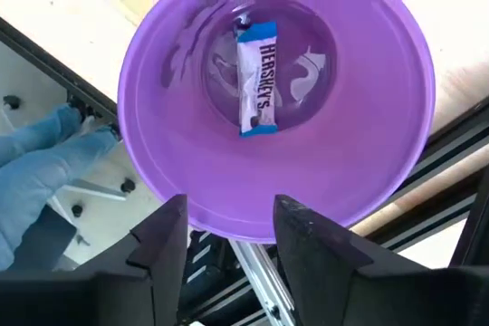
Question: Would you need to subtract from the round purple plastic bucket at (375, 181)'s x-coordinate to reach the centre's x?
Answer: yes

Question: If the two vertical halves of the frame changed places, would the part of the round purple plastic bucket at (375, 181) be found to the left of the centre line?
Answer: yes

